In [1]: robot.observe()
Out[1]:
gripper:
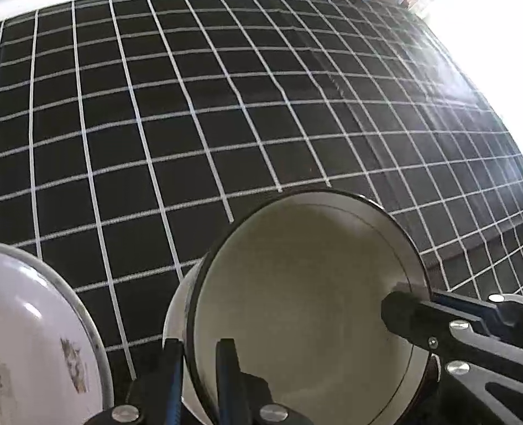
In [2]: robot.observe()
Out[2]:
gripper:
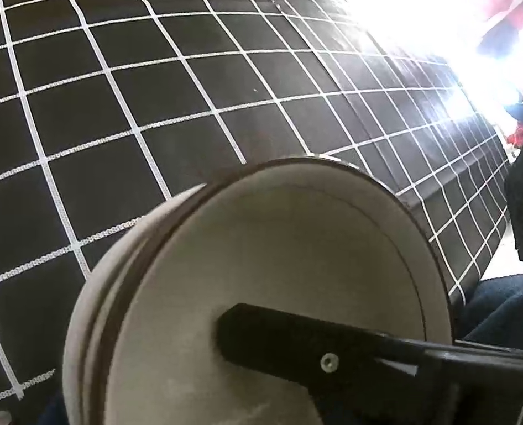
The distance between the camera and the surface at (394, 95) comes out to 28.7 centimetres.
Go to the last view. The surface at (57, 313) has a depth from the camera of 10.1 centimetres.
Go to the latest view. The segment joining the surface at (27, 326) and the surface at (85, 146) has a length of 7.8 centimetres.
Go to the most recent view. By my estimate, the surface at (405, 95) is 30.1 centimetres from the camera.
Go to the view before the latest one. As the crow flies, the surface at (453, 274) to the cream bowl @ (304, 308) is 27.3 centimetres.
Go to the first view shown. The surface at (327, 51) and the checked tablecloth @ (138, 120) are 27.9 centimetres apart.
